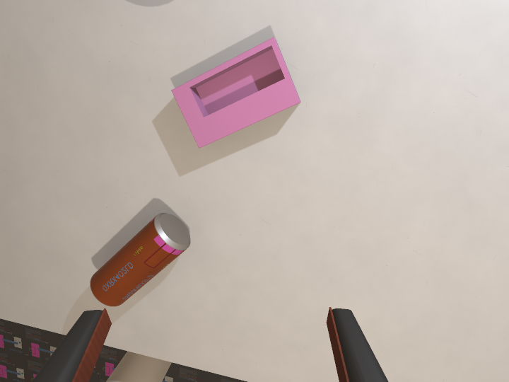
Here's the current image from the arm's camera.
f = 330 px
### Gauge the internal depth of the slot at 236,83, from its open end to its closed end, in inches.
0.8 inches

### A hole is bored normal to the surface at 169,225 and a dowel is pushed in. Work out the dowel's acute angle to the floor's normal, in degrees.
90°

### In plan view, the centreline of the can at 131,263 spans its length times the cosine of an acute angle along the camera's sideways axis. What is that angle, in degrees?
43°

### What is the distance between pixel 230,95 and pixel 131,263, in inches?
8.7 inches

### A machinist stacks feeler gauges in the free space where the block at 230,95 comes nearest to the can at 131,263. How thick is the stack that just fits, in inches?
3.6 inches

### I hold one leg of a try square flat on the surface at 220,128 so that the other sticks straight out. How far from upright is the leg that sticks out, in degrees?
0°

